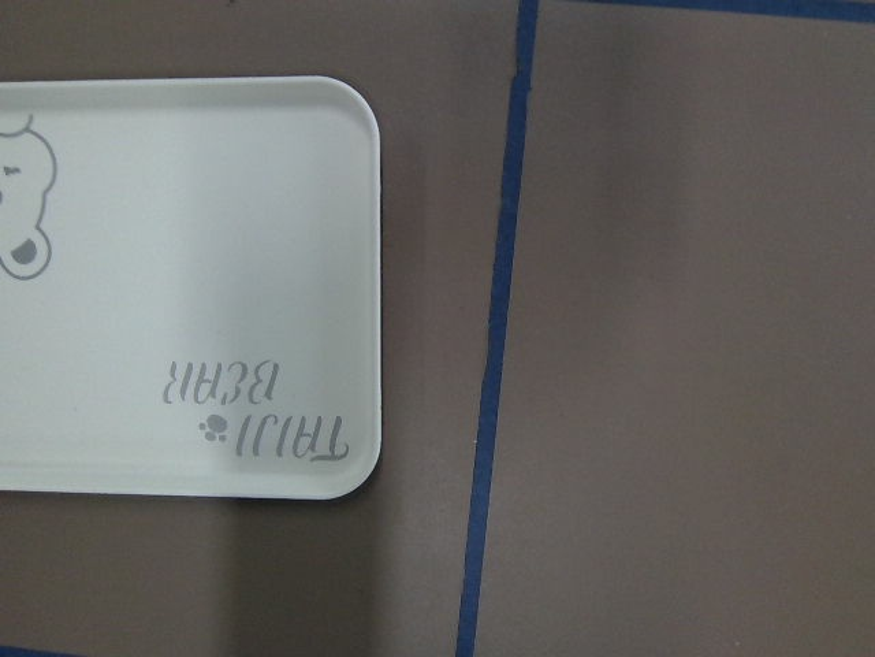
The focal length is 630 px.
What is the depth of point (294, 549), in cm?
36.0
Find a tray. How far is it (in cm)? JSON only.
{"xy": [189, 222], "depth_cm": 35.0}
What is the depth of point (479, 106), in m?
0.338
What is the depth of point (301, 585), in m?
0.361
